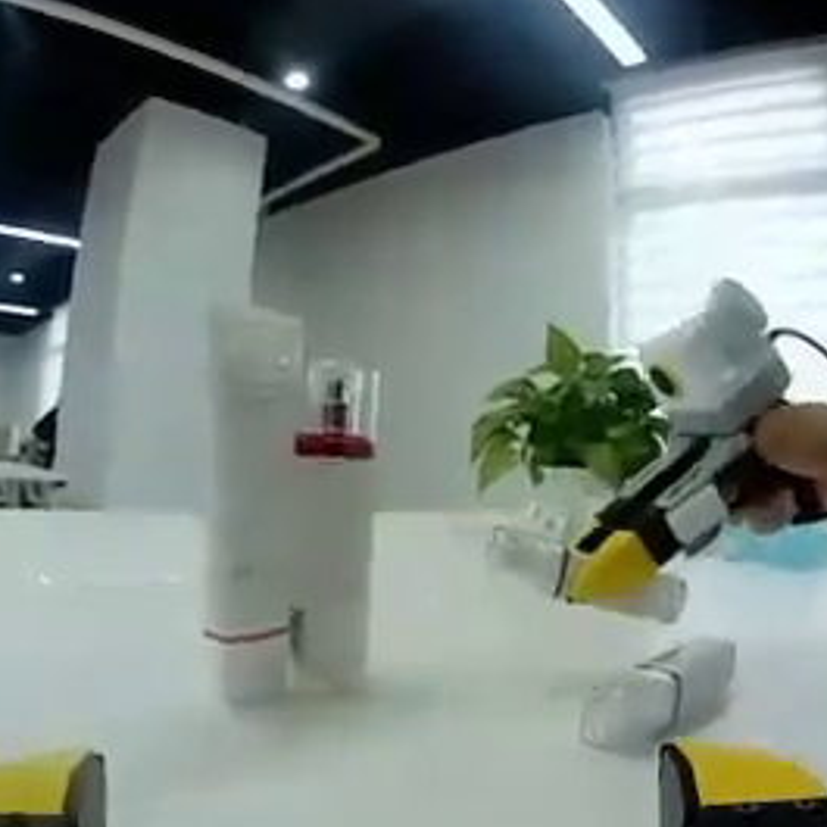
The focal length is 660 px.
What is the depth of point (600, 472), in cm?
103.6
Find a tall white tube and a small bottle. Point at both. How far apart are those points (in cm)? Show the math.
Tall white tube: pixel (257, 347), depth: about 29.5 cm
Small bottle: pixel (332, 444), depth: about 32.0 cm
Difference in the image plane: about 5.5 cm
Depth difference = 32.0 - 29.5 = 2.5 cm
Straight-line distance = sqrt(difference in the image plane^2 + depth difference^2) = sqrt(5.5^2 + 2.5^2) = 6.0 cm
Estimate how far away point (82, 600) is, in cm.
44.3
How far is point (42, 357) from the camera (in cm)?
523.6
